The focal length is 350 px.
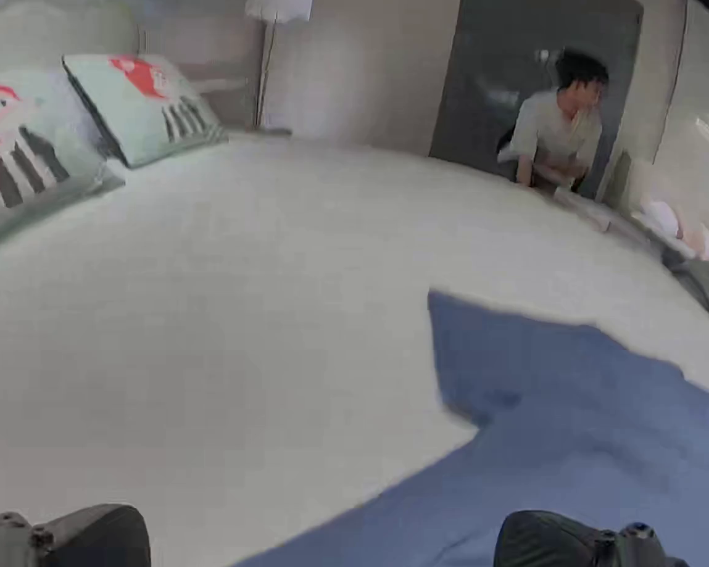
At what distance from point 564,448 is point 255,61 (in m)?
2.825

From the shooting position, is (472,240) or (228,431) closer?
(228,431)

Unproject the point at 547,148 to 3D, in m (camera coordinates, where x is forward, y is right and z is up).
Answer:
(1.415, 0.883, 0.652)

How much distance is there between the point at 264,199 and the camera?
1.789 ft

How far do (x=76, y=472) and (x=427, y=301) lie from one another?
0.329 m

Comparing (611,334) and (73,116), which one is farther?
(73,116)

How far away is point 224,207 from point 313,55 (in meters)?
2.453

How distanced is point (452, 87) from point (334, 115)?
2.984 feet

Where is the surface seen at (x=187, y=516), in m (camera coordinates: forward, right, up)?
(0.137, -0.085, -0.116)

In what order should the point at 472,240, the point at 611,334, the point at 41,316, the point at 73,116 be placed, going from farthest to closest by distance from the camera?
the point at 73,116
the point at 472,240
the point at 611,334
the point at 41,316

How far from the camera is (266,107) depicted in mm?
2562

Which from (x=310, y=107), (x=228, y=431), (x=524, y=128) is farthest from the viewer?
(x=310, y=107)

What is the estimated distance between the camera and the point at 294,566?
125 mm

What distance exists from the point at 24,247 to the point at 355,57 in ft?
8.545

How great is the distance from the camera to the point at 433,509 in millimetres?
161

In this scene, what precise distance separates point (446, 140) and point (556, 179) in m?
1.254

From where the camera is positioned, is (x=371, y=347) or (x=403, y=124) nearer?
(x=371, y=347)

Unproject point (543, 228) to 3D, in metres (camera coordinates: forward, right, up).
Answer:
(0.722, 0.423, 0.137)

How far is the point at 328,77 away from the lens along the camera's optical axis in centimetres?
240.7

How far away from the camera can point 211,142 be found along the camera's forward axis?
3.059 feet

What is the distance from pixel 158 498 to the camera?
5.55 inches

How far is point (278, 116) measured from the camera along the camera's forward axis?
2.589 m

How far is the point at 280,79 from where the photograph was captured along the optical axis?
2442 mm
